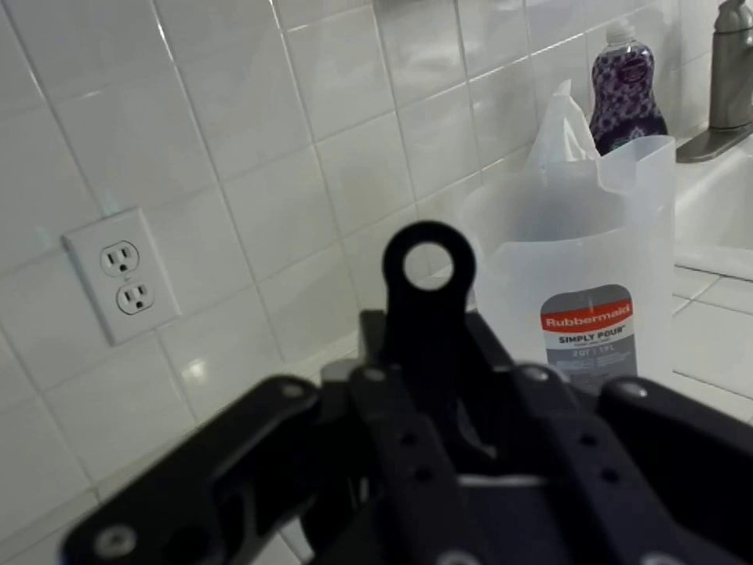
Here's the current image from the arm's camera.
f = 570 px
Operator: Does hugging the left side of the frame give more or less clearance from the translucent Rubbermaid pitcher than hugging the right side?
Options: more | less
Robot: more
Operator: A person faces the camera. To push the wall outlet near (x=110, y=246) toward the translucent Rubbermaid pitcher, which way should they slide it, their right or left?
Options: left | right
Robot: left
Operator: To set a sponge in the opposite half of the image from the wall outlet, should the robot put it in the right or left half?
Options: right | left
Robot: right
